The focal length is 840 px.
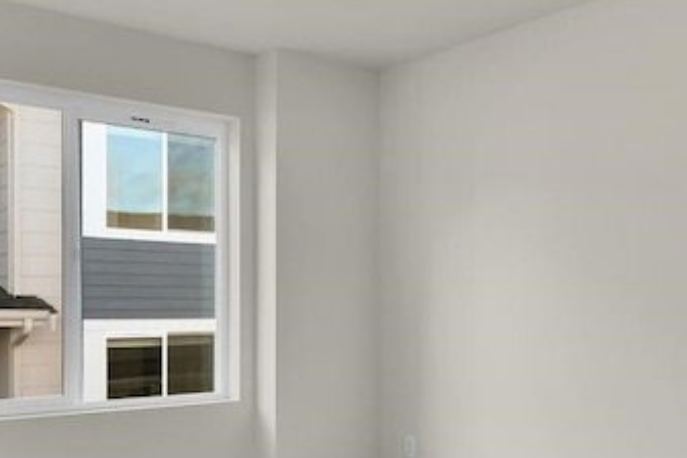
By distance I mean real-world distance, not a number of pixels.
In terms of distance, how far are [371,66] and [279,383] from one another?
6.41 feet

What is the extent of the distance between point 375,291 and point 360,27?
5.12 ft

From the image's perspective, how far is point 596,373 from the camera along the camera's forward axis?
3.79m

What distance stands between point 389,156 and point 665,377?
2175 millimetres

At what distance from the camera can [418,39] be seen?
180 inches

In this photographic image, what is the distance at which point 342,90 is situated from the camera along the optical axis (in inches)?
197

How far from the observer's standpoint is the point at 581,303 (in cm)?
389

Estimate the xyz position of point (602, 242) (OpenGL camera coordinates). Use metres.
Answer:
(1.18, -0.06, -3.83)

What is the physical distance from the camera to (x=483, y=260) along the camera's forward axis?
14.5ft

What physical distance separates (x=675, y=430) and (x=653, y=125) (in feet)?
4.29

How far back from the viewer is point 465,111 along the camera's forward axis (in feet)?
15.1

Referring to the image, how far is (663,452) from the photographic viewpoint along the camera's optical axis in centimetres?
348

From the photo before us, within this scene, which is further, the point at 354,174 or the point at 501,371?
the point at 354,174

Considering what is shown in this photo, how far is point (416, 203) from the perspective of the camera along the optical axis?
4860mm

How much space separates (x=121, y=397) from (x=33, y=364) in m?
0.49

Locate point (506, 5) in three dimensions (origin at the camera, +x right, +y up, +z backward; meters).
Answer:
(0.77, 1.05, -4.03)

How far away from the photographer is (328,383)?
4.80 meters

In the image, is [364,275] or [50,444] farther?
[364,275]

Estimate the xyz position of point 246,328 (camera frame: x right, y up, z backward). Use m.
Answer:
(-0.55, -0.56, -4.74)

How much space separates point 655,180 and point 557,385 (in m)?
1.06

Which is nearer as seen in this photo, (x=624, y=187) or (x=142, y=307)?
(x=624, y=187)
